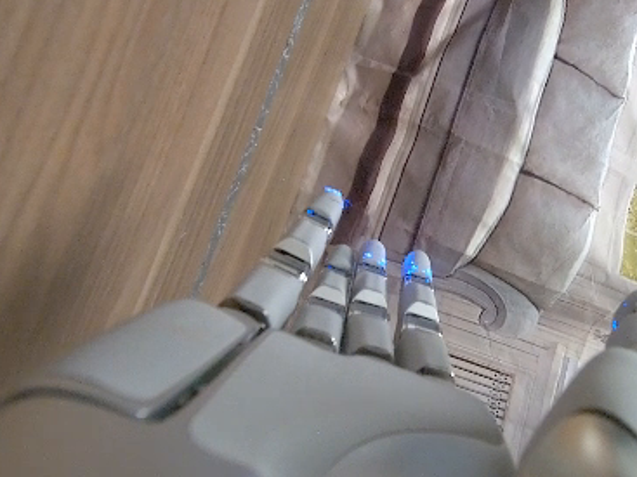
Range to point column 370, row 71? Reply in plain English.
Depth: 0.627 meters.
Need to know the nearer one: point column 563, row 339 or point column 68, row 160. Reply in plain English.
I'd say point column 68, row 160.
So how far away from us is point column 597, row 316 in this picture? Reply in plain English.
The camera is 0.556 meters from point column 597, row 316.
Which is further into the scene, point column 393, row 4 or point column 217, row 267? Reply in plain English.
I think point column 393, row 4.
